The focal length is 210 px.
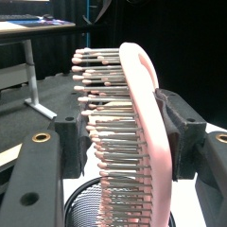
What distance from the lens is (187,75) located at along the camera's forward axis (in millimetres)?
1161

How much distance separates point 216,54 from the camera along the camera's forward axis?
3.394 ft

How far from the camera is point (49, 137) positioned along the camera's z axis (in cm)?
7.7

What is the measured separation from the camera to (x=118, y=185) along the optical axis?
0.307 ft

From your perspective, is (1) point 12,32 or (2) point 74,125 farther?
(1) point 12,32

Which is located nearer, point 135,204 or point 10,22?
point 135,204

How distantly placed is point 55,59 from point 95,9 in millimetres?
697

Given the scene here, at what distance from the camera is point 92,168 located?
0.344m

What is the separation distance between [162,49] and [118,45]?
304 millimetres

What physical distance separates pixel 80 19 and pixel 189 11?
1.412m

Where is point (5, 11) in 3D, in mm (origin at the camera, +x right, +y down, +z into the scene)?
(-811, -761, 1489)

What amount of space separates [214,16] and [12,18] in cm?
114.1

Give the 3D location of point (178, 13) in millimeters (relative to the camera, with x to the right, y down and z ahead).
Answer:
(346, -535, 1103)

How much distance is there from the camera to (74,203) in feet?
0.573

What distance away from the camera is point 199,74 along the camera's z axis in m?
1.117

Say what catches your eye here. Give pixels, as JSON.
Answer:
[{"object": "brush", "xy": [140, 137]}]

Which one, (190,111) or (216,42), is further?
(216,42)

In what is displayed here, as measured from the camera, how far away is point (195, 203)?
0.294 m
